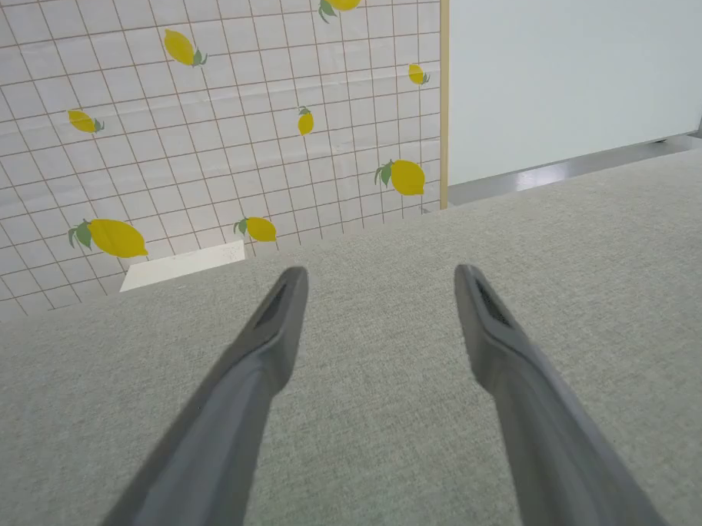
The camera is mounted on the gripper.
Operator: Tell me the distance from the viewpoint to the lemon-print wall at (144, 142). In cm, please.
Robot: 66.4 centimetres
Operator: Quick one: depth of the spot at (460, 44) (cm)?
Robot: 90.8 centimetres
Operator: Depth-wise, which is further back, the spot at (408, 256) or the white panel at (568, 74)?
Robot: the white panel at (568, 74)
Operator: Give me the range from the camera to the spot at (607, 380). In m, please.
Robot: 0.155 metres
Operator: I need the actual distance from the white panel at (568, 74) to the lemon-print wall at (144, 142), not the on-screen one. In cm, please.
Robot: 110.9 centimetres
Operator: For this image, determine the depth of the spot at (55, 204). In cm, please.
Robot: 67.2 centimetres
